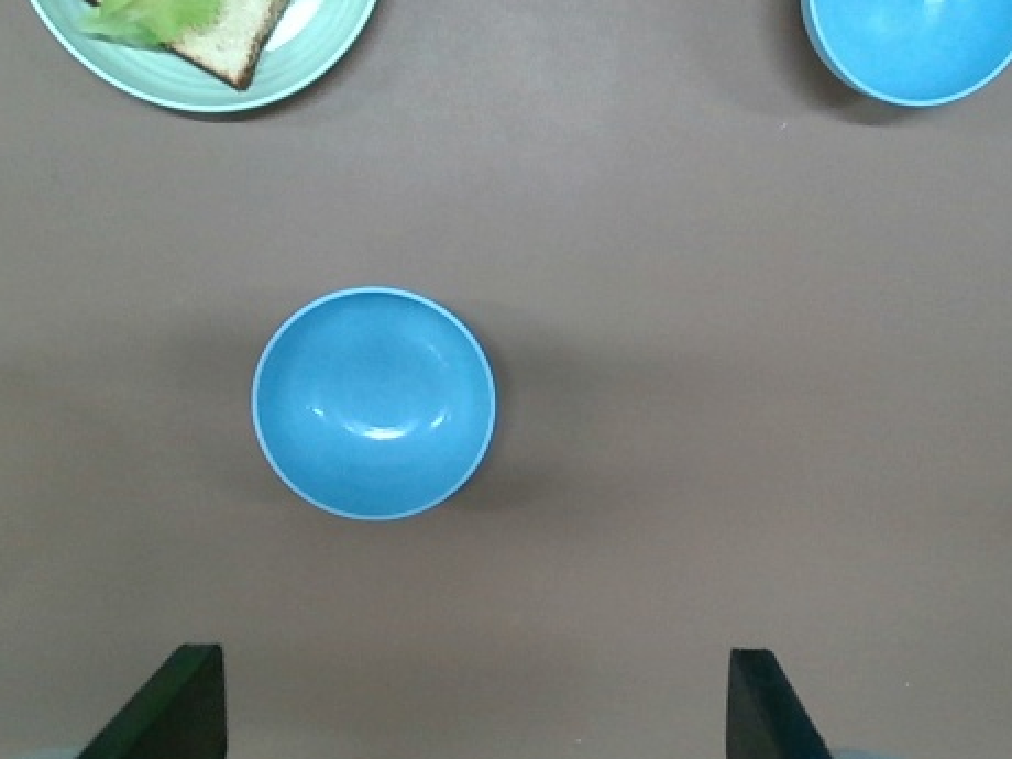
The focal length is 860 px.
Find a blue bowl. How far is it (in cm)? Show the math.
Position in the image: (375, 383)
Endpoints: (254, 391), (493, 415)
Size in pixels = √((493 - 254)² + (415 - 391)²) = 240 px
Physical size ≈ 13.3 cm
Depth = focal length × physical size / size in pixels = 860 × 13.3 / 240 = 47.7 cm
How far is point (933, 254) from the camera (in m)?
0.55
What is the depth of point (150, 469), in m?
0.53
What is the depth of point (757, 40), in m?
0.51
